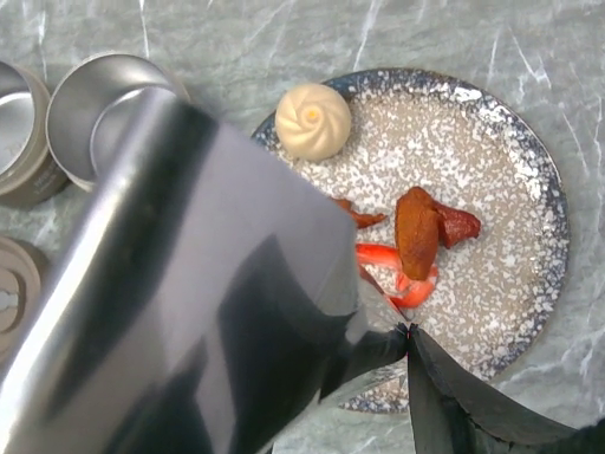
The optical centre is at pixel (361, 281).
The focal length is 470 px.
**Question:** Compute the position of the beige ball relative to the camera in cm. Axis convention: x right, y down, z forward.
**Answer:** [-3.5, -12.1, 34.7]

